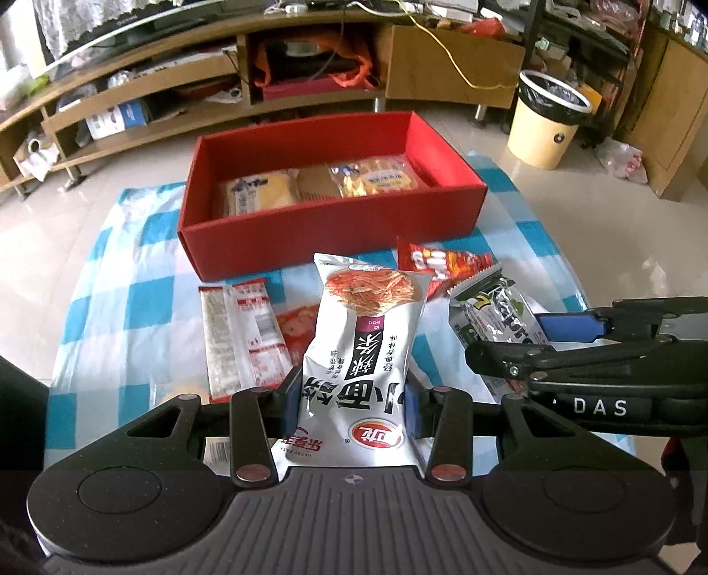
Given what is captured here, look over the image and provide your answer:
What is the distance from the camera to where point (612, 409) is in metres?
0.08

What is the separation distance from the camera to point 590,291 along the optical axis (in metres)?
0.65

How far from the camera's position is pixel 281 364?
211mm

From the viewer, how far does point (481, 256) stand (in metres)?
0.32

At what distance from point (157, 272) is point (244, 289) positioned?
0.11 metres

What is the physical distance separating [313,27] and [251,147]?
676 mm

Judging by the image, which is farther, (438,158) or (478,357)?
(438,158)

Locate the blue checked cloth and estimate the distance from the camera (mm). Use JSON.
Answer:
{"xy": [133, 301], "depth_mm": 277}

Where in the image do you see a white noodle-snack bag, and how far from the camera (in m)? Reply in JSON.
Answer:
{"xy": [363, 354], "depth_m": 0.143}

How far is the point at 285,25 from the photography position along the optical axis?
2.069 feet

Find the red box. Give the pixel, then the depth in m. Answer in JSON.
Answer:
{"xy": [288, 239], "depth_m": 0.278}

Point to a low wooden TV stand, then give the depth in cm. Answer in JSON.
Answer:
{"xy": [310, 58], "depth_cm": 78.0}

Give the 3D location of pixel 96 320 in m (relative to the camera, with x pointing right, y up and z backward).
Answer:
(-0.263, -0.022, -0.262)

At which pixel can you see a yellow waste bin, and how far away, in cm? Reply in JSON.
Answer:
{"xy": [544, 120], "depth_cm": 76.0}

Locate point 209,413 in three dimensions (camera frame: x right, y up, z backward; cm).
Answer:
(-4.3, -3.4, -8.8)

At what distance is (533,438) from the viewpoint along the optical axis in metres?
0.07

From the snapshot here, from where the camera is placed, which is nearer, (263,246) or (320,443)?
(320,443)

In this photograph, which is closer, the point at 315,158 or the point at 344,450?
the point at 344,450

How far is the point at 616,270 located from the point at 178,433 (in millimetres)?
995

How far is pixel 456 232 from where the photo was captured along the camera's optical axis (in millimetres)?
330

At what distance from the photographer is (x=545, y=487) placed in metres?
0.05

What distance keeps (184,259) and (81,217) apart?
0.82 metres
